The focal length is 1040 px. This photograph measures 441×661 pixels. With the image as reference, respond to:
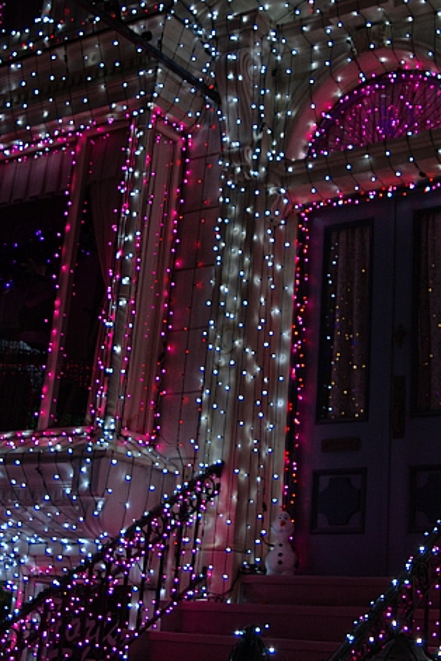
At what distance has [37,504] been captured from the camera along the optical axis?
9449 millimetres

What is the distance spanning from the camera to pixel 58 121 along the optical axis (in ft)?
35.9

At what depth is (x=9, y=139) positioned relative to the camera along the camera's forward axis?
11396mm

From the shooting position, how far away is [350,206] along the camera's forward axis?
939 cm

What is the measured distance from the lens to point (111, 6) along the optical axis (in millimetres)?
10554

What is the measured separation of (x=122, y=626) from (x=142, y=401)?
257cm

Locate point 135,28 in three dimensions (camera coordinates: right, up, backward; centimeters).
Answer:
(-86, 304, -1023)

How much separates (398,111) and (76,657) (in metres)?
5.27

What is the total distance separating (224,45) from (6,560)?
570 centimetres

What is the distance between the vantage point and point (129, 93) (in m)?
10.4

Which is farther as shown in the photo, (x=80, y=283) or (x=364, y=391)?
(x=80, y=283)

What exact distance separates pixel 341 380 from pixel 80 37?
4562mm

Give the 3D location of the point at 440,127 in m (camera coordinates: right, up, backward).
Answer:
(1.87, 1.72, -8.67)

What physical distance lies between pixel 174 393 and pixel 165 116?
2746mm

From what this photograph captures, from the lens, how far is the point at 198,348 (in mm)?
9710

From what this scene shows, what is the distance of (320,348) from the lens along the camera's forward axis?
9210mm

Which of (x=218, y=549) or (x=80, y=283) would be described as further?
(x=80, y=283)

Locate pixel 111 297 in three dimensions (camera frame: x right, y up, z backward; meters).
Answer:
(-1.03, 0.32, -9.90)

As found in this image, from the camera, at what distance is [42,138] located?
11.2m

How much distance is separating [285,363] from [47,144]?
3901 millimetres
